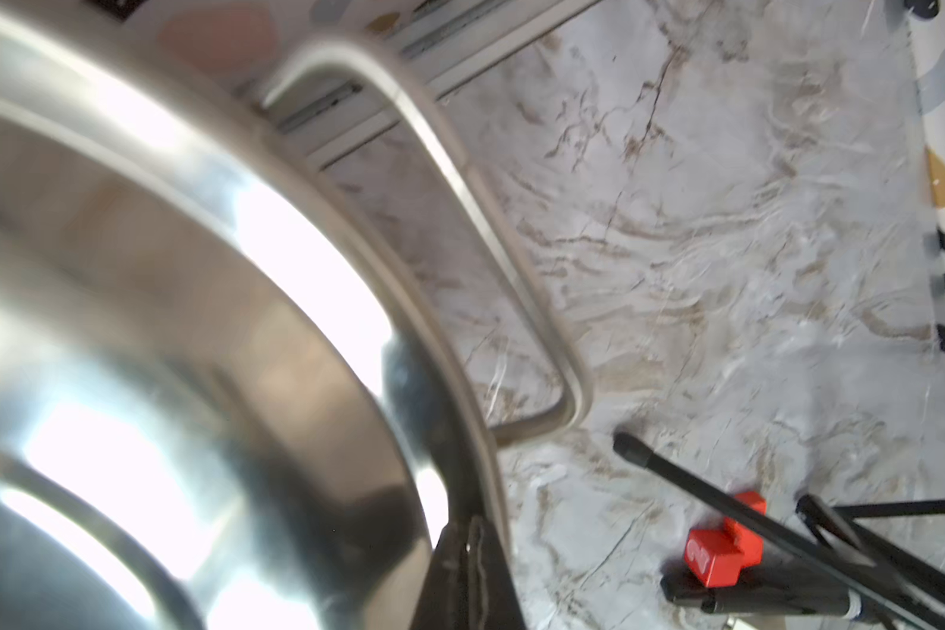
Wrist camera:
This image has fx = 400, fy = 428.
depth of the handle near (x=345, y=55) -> 0.069 metres
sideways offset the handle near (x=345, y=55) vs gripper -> 0.022 metres to the left
